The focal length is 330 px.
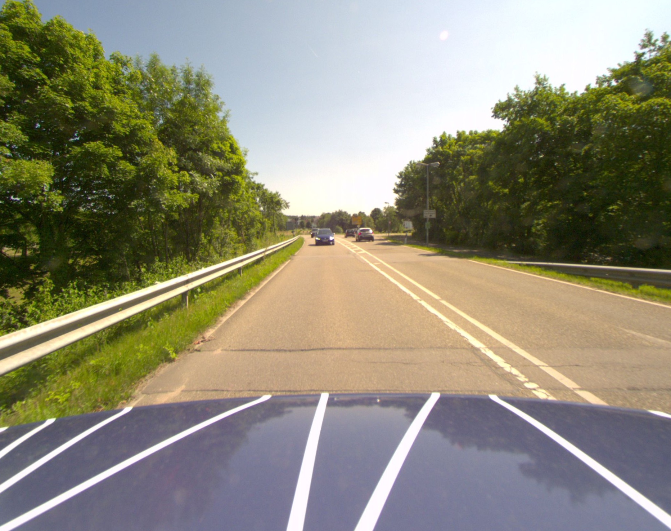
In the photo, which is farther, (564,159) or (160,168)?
(564,159)

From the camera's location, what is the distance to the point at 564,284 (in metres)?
8.30

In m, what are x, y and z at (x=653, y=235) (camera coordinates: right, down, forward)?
(12.58, -1.25, 13.37)

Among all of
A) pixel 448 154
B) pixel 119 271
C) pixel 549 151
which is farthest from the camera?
pixel 448 154

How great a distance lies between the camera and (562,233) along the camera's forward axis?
1712 centimetres

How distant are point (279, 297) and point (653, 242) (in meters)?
15.4

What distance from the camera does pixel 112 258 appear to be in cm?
1304

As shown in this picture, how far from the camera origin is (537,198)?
19.7 m

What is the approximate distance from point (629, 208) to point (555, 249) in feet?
13.1

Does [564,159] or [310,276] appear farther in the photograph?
[564,159]

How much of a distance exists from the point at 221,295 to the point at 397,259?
30.3 feet

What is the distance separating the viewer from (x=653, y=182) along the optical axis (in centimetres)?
1218

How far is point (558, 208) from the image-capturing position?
17.6m

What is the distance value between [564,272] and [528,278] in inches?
42.9

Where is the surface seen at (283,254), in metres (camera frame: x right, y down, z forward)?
(-3.05, -0.69, 19.14)

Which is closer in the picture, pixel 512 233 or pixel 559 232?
pixel 559 232

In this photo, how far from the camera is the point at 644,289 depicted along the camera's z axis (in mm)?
8277

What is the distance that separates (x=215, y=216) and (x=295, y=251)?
5878mm

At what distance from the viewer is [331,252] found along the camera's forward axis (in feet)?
71.0

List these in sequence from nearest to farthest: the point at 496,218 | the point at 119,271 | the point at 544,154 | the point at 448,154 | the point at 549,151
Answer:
the point at 119,271
the point at 544,154
the point at 549,151
the point at 496,218
the point at 448,154

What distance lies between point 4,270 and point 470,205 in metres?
32.4

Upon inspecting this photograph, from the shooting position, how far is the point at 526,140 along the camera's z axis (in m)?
16.6

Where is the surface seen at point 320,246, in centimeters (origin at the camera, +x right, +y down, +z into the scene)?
(-138, -182, 2970)
